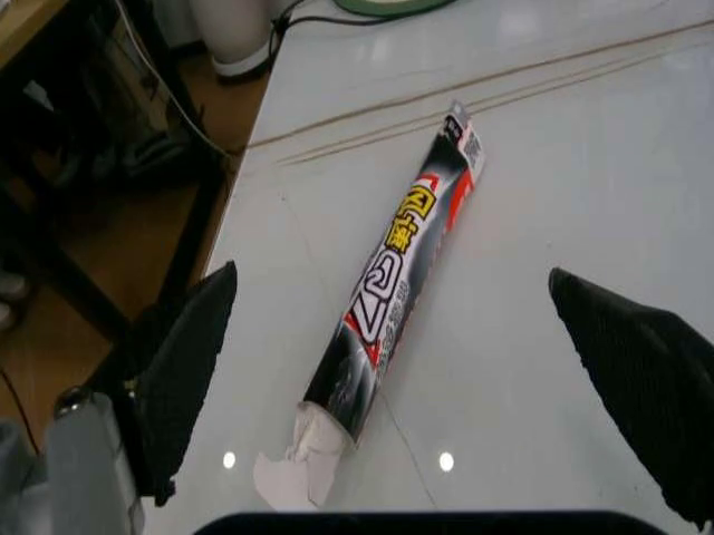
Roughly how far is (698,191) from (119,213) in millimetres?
1973

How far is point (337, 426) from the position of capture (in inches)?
6.20

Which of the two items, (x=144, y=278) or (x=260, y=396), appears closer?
(x=260, y=396)

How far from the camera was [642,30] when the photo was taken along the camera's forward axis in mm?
278

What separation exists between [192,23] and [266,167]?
8.151ft

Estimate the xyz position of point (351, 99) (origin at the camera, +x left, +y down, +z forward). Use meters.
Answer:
(0.000, -0.114, 0.318)

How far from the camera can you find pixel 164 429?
7.7 cm

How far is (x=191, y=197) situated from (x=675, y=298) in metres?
1.73

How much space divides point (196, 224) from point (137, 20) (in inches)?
21.90

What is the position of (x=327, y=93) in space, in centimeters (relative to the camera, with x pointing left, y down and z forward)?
(2.3, -12.3, 33.2)

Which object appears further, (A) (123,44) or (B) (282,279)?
(A) (123,44)

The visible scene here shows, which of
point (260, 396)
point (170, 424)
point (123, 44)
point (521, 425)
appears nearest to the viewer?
point (170, 424)

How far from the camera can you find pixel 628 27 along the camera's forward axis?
11.14 inches

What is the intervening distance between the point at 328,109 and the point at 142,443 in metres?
0.28

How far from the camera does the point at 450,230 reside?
225 millimetres

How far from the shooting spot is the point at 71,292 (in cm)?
91.4

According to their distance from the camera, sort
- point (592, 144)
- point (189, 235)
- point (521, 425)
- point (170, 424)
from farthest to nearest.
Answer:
1. point (189, 235)
2. point (592, 144)
3. point (521, 425)
4. point (170, 424)

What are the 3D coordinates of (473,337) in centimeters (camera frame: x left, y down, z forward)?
(-6.4, 2.6, 18.9)

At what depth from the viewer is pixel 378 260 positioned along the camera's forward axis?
193 millimetres

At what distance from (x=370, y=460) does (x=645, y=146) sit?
8.76 inches

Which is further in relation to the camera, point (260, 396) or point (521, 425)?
point (260, 396)

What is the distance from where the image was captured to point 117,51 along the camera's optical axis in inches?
65.32

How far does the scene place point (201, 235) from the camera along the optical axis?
1460 millimetres
